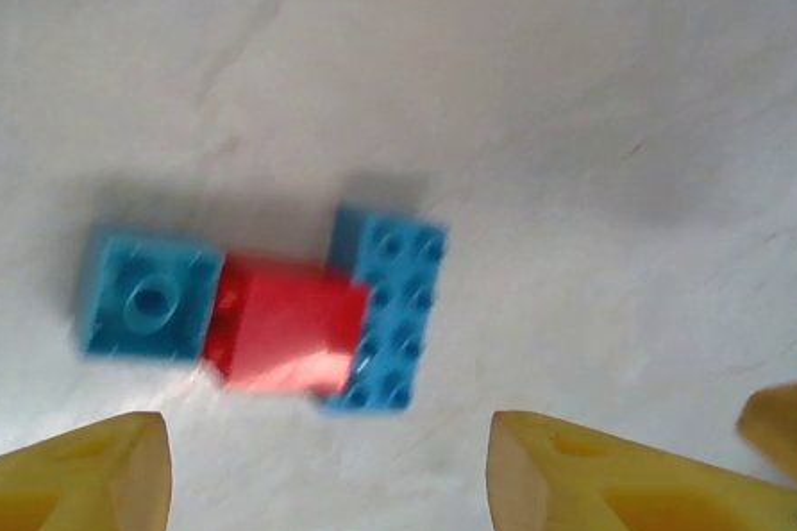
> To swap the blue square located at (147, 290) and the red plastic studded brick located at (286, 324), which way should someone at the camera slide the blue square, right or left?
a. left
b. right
b
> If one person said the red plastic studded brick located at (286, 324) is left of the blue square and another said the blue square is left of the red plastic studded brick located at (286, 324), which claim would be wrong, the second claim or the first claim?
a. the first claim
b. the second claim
a
